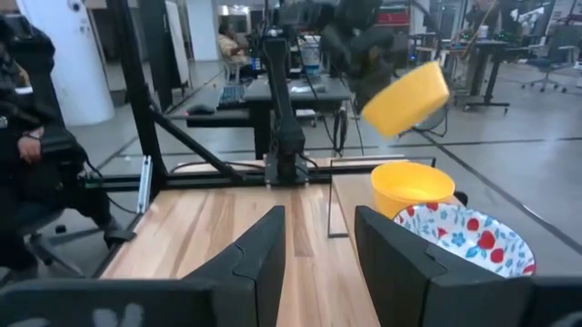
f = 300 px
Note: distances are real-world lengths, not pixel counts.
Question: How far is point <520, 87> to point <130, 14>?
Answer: 6.29 meters

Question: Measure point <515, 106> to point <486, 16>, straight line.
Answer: 1.50 meters

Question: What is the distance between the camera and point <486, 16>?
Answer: 4.44 meters

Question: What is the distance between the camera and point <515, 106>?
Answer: 4.75 meters

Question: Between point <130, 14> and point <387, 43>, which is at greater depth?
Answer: point <130, 14>

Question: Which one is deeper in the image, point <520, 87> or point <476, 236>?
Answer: point <520, 87>

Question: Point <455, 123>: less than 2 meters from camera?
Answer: no

